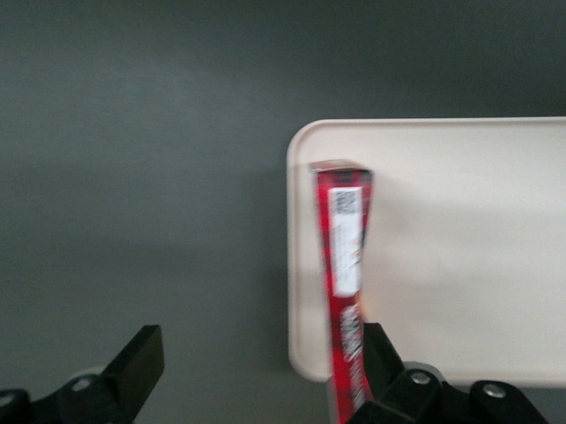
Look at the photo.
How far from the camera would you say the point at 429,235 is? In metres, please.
0.33 m

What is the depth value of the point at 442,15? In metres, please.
0.30 m

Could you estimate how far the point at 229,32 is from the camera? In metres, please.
0.31 m

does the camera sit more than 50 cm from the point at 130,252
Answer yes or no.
no

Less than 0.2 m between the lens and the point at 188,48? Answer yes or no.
no

